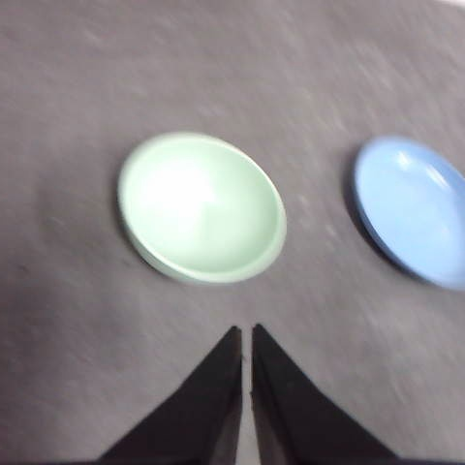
width (the green bowl) (cm): 13.9
the green bowl camera depth (cm): 40.4
the green bowl at pixel (202,210)–the blue plate at pixel (424,215) distance (cm): 29.3
